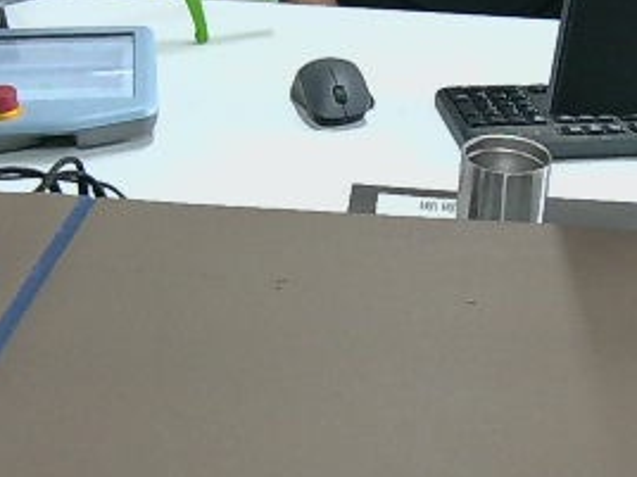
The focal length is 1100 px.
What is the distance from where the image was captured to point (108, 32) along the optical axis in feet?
3.595

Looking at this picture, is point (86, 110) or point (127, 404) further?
point (86, 110)

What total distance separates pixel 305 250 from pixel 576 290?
0.488ft

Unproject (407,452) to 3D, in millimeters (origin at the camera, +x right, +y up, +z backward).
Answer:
(38, -90, -462)

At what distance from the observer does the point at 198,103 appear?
1.032 metres

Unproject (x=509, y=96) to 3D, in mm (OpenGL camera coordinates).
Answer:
(179, 134, -1018)

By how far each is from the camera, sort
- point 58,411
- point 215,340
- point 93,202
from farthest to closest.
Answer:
point 93,202, point 215,340, point 58,411

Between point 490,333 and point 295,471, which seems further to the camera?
point 490,333

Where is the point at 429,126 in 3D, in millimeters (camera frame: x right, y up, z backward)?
(101, 102, -1001)

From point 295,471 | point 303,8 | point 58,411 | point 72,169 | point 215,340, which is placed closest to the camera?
point 295,471

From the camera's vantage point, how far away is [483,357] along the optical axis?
520 mm

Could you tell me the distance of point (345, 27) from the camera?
122.9 cm

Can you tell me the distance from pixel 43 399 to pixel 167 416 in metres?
0.055

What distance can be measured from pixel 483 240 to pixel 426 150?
0.349 metres

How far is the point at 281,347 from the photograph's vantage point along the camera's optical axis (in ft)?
1.728

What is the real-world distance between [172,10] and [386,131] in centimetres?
37.6

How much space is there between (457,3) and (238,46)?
0.412 meters

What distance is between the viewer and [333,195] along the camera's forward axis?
0.884 meters

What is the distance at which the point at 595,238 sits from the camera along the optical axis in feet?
2.037

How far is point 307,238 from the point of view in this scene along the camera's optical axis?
2.021ft

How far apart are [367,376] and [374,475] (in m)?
0.067

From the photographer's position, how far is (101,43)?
1.078 meters

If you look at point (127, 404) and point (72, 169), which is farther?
point (72, 169)
